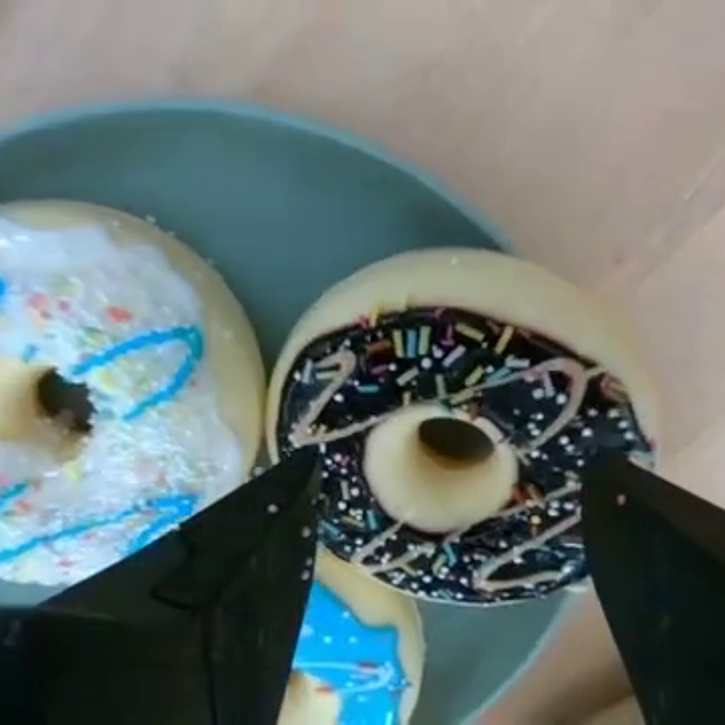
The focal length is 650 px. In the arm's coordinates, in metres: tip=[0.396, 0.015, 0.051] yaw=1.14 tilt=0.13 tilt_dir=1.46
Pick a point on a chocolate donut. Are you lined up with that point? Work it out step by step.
Chocolate donut: pixel (450, 454)
Where the gripper would land: (431, 439)
Gap right in the picture ≈ 0.004 m
Gap up in the picture ≈ -0.005 m
Picture right, in the arm's axes = (cos(yaw), sin(yaw)) = (cos(1.14), sin(1.14)) = (0.418, 0.909)
Picture up, in the arm's axes = (-sin(yaw), cos(yaw)) = (-0.909, 0.418)
Move = gap right × picture right + gap up × picture up = 0.004 × (0.418, 0.909) + (-0.005) × (-0.909, 0.418) = (0.006, 0.002) m
Target = tip + move = (0.396, 0.015) + (0.006, 0.002) = (0.402, 0.017) m
Length of the move = √(0.006² + 0.002²) = 0.006 m
Lined up (within 0.02 m)? 0.006 < 0.02, so yes
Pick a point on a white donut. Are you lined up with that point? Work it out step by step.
White donut: pixel (43, 393)
Where the gripper would land: (431, 439)
Gap right in the picture ≈ -0.077 m
Gap up in the picture ≈ 0.007 m
Picture right, in the arm's axes = (cos(yaw), sin(yaw)) = (cos(1.14), sin(1.14)) = (0.418, 0.909)
Picture up, in the arm's axes = (-sin(yaw), cos(yaw)) = (-0.909, 0.418)
Move = gap right × picture right + gap up × picture up = -0.077 × (0.418, 0.909) + 0.007 × (-0.909, 0.418) = (-0.039, -0.067) m
Target = tip + move = (0.396, 0.015) + (-0.039, -0.067) = (0.357, -0.052) m
Length of the move = √((-0.039)² + (-0.067)²) = 0.078 m
Lined up (within 0.02 m)? 0.078 ≥ 0.02, so no
